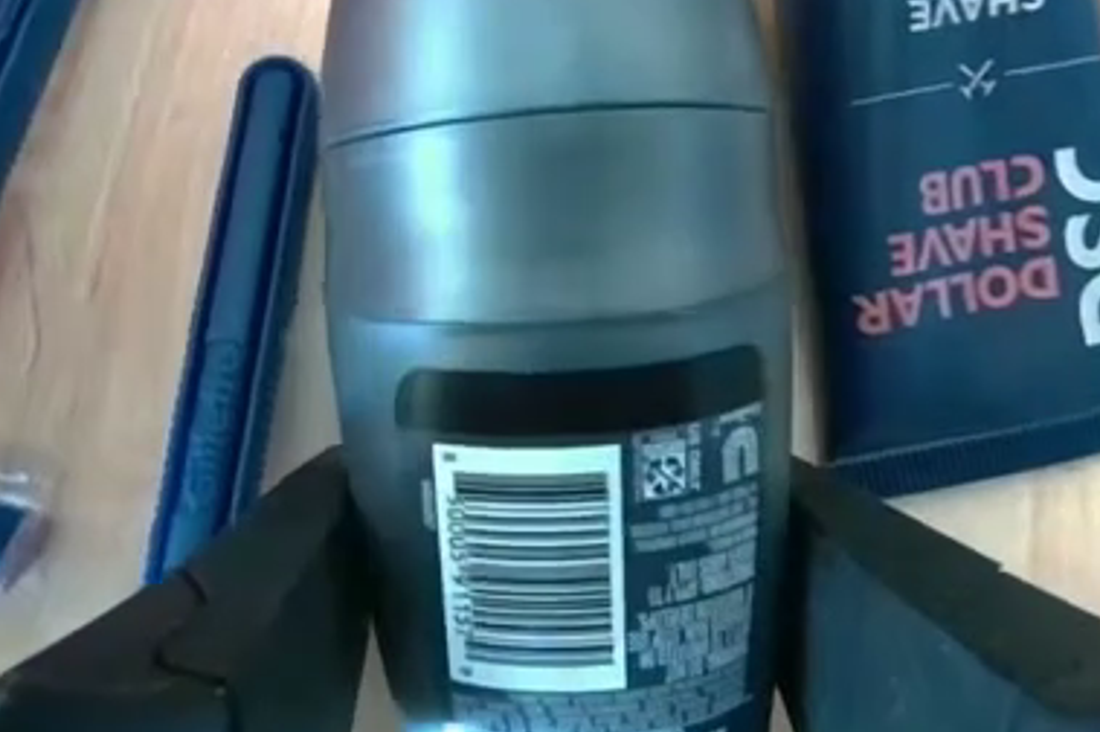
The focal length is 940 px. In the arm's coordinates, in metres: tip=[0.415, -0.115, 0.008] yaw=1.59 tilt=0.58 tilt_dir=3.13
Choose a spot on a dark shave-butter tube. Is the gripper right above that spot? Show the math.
Dark shave-butter tube: pixel (976, 114)
Going straight down, the gripper lands at: (559, 488)
Offset right in the picture ≈ 0.045 m
Offset up in the picture ≈ 0.039 m
Picture right, in the arm's axes = (cos(yaw), sin(yaw)) = (cos(1.59), sin(1.59)) = (-0.019, 1.000)
Picture up, in the arm's axes = (-sin(yaw), cos(yaw)) = (-1.000, -0.019)
Move = offset right × picture right + offset up × picture up = 0.045 × (-0.019, 1.000) + 0.039 × (-1.000, -0.019) = (-0.040, 0.044) m
Goal = tip + move = (0.415, -0.115) + (-0.040, 0.044) = (0.375, -0.071) m
Distance to move = √((-0.040)² + 0.044²) = 0.059 m
Lined up (within 0.02 m)? 0.059 ≥ 0.02, so no
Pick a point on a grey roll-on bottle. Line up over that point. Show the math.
Grey roll-on bottle: pixel (558, 257)
Going straight down, the gripper lands at: (559, 488)
Offset right in the picture ≈ -0.004 m
Offset up in the picture ≈ 0.015 m
Picture right, in the arm's axes = (cos(yaw), sin(yaw)) = (cos(1.59), sin(1.59)) = (-0.019, 1.000)
Picture up, in the arm's axes = (-sin(yaw), cos(yaw)) = (-1.000, -0.019)
Move = offset right × picture right + offset up × picture up = -0.004 × (-0.019, 1.000) + 0.015 × (-1.000, -0.019) = (-0.015, -0.004) m
Goal = tip + move = (0.415, -0.115) + (-0.015, -0.004) = (0.400, -0.119) m
Distance to move = √((-0.015)² + (-0.004)²) = 0.016 m
Lined up already (within 0.02 m)? 0.016 < 0.02, so yes
